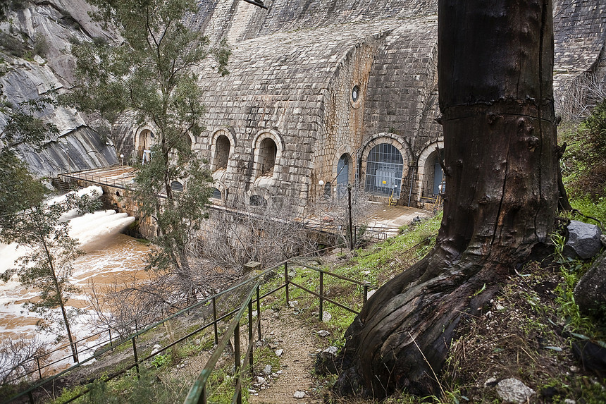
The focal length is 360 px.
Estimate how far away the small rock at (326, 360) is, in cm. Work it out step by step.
Opposite edges: (330, 346), (330, 373)
Actual size ≈ 26.9 cm
Size in the image = 373 − 346 = 27 px
Depth = focal length × actual size / size in the image = 360 × 26.9 / 27 = 358.7 cm
